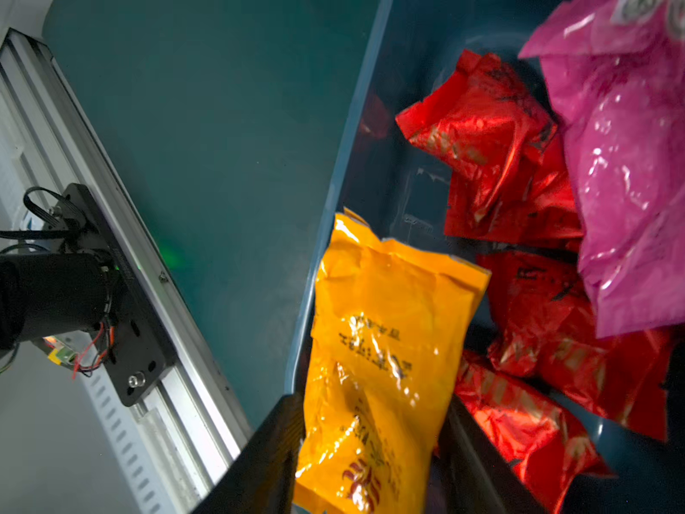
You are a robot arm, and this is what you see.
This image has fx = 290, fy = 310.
line length the orange-yellow sachet @ (380, 338) to the point at (48, 370) - 41.2 cm
the point at (114, 389)/the orange-yellow sachet @ (380, 338) closer to camera - the orange-yellow sachet @ (380, 338)
lens-to-point at (80, 471) distance - 30.0 cm
distant one of the point at (48, 370), the point at (641, 267) - the point at (48, 370)
depth at the point at (623, 144) - 9.3 cm
point-to-point distance the point at (617, 430)–the point at (616, 26) - 16.7 cm
depth at the point at (617, 430) - 14.0 cm
